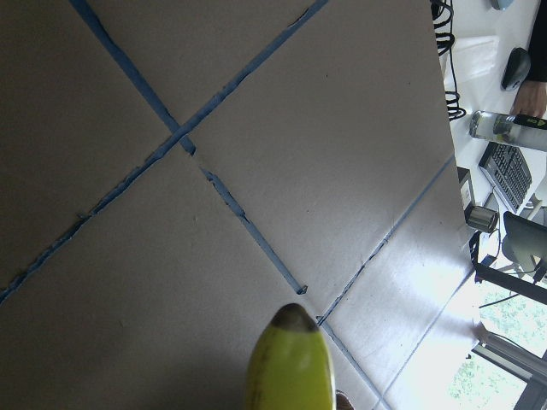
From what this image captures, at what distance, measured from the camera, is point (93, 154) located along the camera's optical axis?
1.055ft

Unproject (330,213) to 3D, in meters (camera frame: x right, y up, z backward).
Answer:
(0.078, -0.008, -0.552)

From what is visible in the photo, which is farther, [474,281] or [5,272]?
[474,281]

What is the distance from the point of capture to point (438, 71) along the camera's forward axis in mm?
616

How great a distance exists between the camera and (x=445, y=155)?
0.723 metres

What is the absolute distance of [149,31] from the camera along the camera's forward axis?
0.320 meters

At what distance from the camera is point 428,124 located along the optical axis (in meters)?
0.648

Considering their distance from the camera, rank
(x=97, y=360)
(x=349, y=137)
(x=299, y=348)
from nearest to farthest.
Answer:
(x=299, y=348) < (x=97, y=360) < (x=349, y=137)

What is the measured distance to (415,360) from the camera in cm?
95.7

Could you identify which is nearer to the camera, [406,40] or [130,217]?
[130,217]

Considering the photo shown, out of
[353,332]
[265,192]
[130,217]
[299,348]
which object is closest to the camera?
[299,348]

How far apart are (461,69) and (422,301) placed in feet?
1.666

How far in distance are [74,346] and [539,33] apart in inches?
48.78

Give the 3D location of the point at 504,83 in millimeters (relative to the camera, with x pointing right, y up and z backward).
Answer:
(596, 321, -1023)

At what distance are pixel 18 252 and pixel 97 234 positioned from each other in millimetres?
59

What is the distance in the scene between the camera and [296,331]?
17.9 cm

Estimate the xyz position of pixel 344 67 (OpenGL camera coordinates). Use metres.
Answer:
(0.086, 0.168, -0.480)

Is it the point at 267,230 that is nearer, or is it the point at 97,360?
the point at 97,360

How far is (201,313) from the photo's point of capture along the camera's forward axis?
45.4 cm

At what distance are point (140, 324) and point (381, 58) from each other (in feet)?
1.420

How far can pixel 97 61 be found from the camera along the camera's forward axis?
302 millimetres

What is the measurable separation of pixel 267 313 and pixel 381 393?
1.660ft

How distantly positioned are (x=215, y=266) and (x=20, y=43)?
273mm
